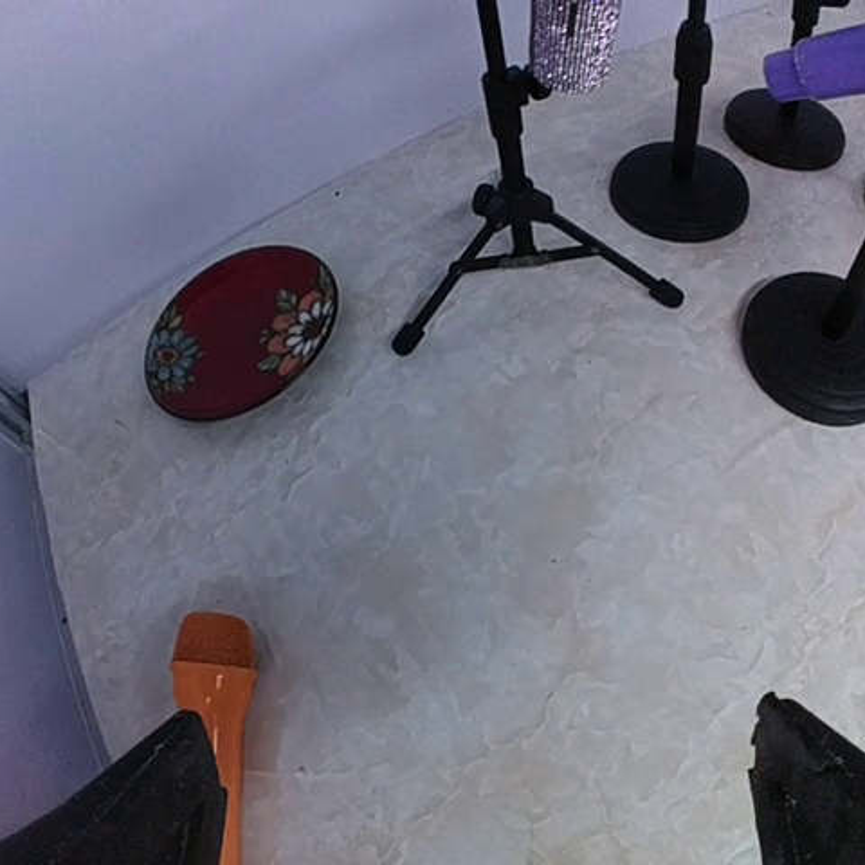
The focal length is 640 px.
Which border of the frame, right or left, lies furthest from the purple mic at (833,63)?
Left
Exchanging the sparkly mic at (573,31) with the purple mic at (833,63), does the sparkly mic at (573,31) travel toward the image's right or left side?
Right
If the robot shifts sideways to the camera's right, does it go away from or toward the sparkly mic at (573,31)?
Toward
